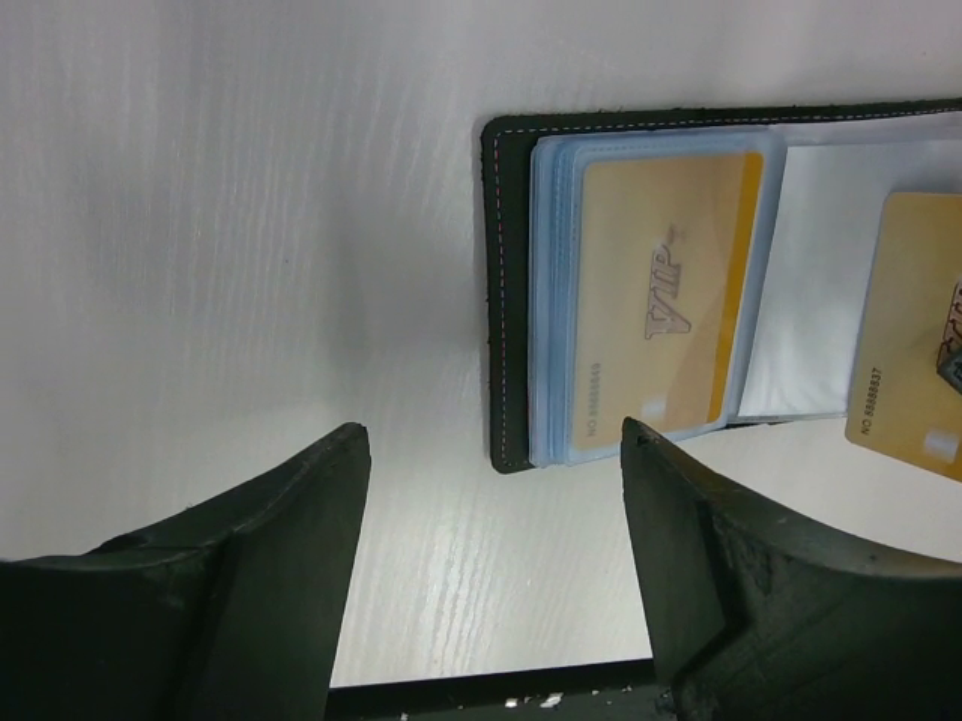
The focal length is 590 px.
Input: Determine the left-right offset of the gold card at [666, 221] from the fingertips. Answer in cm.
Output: right: 4.6cm
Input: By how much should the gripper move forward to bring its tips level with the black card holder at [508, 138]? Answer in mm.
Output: 50mm
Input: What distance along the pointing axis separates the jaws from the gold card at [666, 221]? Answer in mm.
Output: 47mm
